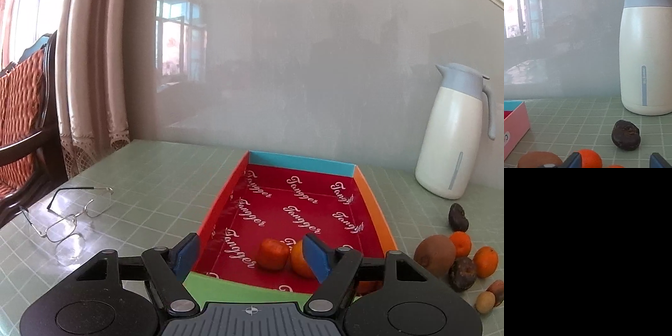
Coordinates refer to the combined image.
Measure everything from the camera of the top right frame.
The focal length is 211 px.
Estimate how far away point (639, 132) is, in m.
0.368
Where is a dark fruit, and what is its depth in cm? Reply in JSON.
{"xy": [626, 135], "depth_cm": 31.7}
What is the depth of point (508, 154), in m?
0.317
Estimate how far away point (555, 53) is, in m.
0.531
